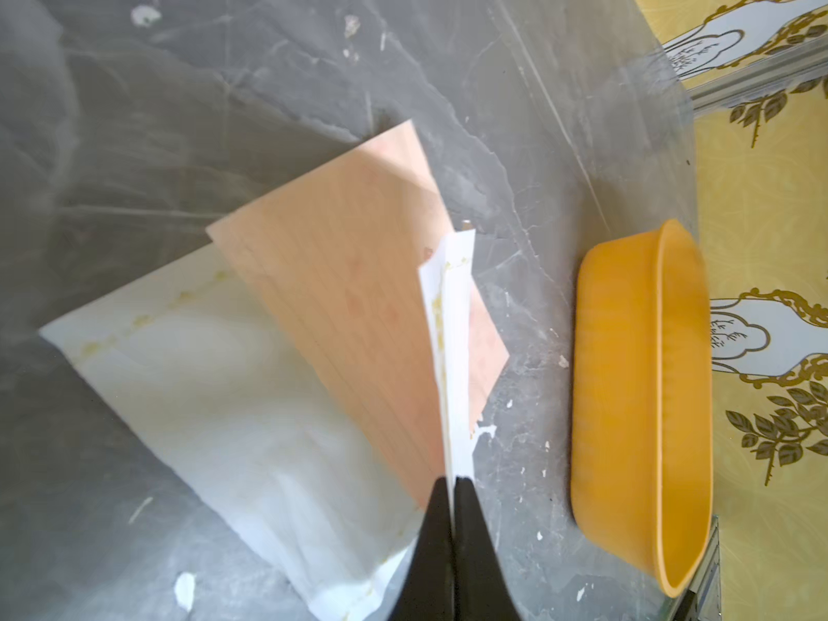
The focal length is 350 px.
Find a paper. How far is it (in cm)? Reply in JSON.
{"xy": [180, 350], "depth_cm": 10.3}
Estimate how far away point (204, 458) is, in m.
0.106
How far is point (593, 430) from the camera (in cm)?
24.3
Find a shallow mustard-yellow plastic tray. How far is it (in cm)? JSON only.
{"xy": [642, 469], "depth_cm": 21.3}
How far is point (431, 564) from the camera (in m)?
0.065
